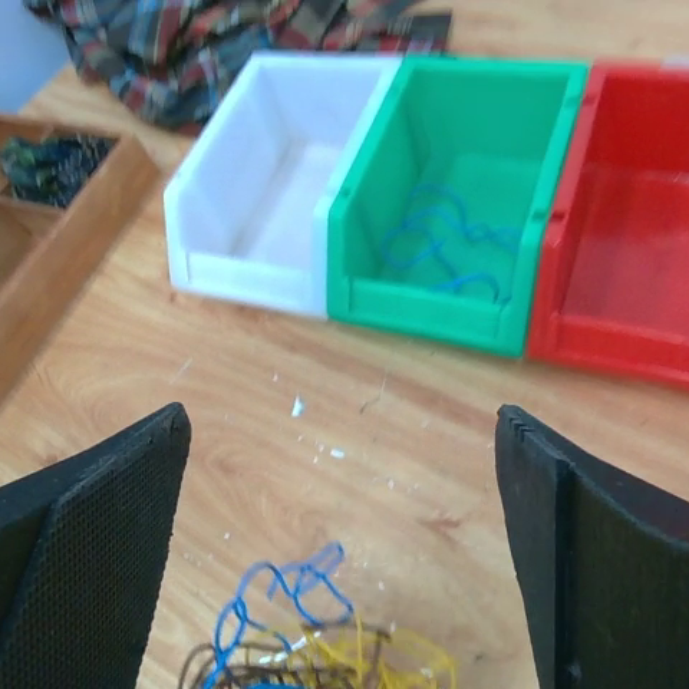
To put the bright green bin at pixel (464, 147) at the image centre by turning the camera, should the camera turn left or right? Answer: right
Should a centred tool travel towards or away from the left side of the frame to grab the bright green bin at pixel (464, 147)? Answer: away from
